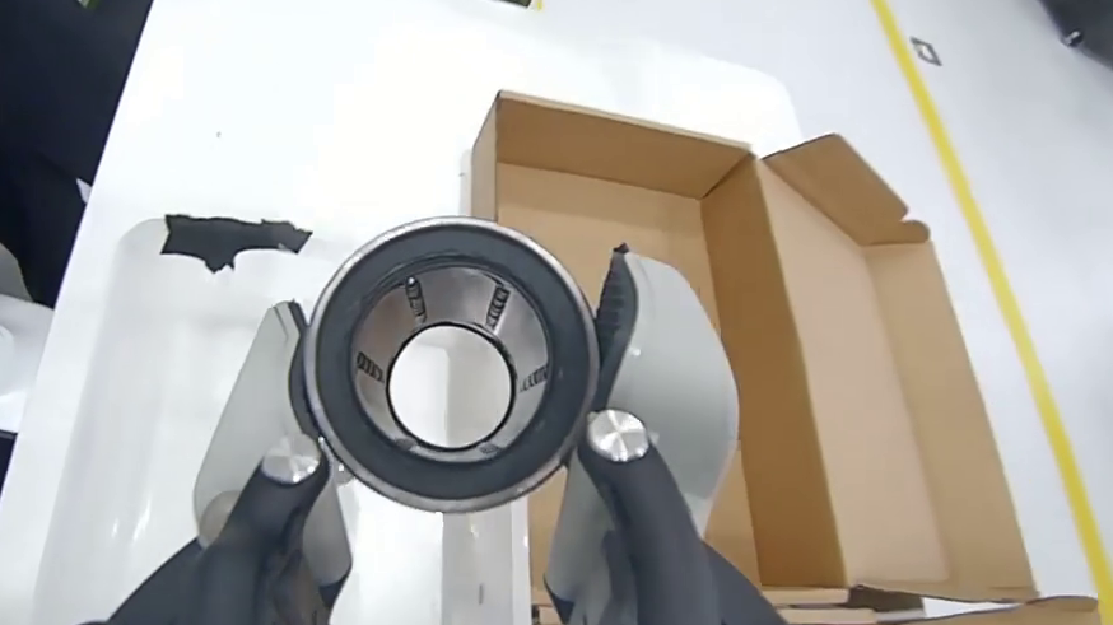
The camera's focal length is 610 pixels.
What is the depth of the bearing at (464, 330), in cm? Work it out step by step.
Physical span ≈ 5.0 cm
Edges: (393, 499), (508, 229)
Span in the image = √((508 - 393)² + (499 - 229)²) = 293 px
Distance = focal length · physical span / span in the image = 610 · 5.0 / 293 = 10.4 cm
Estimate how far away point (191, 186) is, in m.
0.401
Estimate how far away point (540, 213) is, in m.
0.464
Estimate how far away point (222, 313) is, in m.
0.370
